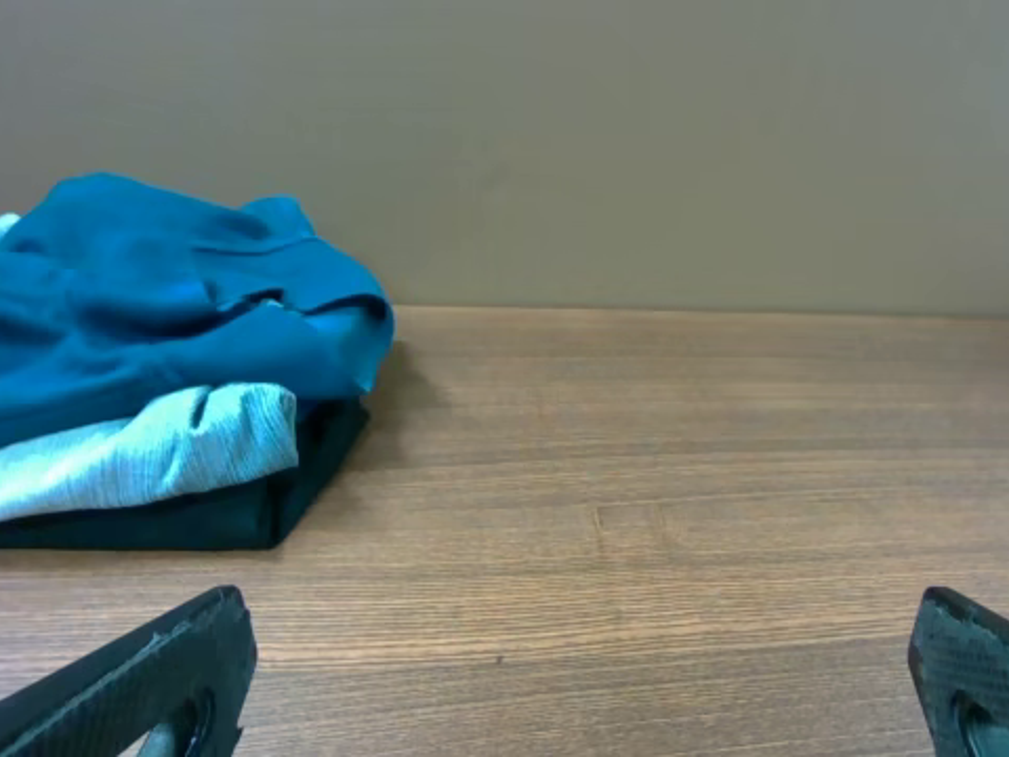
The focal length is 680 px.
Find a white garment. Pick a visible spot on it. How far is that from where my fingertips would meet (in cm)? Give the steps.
Where the fingertips would meet: at (580, 621), depth ≈ 9.5 cm
White garment: at (211, 438), depth ≈ 31.0 cm
Ahead = object depth - fingertip depth = 31.0 - 9.5 = 21.5 cm
Right of the fingertips ≈ -17.1 cm
Down from the fingertips ≈ -0.7 cm
Distance = sqrt(ahead^2 + right^2 + down^2) = sqrt(21.5^2 + (-17.1)^2 + (-0.7)^2) = 27.5 cm
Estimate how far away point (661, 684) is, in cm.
29.1
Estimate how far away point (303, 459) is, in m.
0.368
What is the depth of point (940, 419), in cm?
51.2
